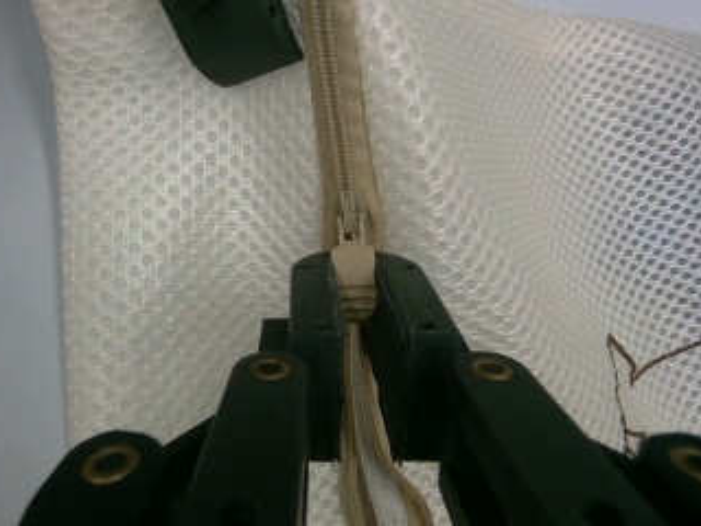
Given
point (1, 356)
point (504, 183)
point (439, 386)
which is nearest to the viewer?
point (439, 386)

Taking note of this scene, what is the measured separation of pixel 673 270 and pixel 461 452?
0.13m

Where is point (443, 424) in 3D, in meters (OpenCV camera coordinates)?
(0.014, 0.025, 0.076)

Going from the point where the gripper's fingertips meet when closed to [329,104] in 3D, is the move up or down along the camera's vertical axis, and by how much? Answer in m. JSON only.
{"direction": "up", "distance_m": 0.040}

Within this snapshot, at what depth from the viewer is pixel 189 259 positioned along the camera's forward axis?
12.5 cm

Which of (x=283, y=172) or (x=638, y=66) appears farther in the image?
(x=638, y=66)

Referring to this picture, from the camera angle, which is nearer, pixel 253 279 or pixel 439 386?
pixel 439 386

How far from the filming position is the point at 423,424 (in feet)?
0.25

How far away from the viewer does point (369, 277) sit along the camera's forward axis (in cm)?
9.3

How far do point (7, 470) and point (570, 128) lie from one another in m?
0.20

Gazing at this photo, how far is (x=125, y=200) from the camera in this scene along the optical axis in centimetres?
12.3

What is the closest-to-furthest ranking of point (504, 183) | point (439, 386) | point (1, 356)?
point (439, 386) → point (1, 356) → point (504, 183)

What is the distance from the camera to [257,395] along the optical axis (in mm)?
62

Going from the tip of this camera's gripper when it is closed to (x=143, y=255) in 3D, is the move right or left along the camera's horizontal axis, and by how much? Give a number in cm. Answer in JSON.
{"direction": "left", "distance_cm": 5.4}

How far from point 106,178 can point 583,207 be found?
151 millimetres

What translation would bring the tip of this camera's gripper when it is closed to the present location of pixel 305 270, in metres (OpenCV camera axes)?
(-0.008, -0.005, -0.023)

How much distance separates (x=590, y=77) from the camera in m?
0.17

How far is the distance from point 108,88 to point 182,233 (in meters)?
0.04

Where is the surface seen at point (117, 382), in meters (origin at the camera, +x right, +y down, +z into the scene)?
(-0.060, 0.031, 0.118)

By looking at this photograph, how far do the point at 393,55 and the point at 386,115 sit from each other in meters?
0.01

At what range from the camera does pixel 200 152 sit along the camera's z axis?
128 mm

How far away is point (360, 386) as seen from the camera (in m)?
0.10

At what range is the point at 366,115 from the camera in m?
0.11

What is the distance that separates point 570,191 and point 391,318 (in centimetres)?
11.5

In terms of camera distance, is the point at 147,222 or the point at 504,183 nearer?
the point at 147,222

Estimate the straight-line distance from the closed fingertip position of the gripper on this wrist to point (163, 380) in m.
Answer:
0.06

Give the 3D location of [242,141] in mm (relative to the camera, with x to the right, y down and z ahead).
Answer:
(-30, -34, 130)
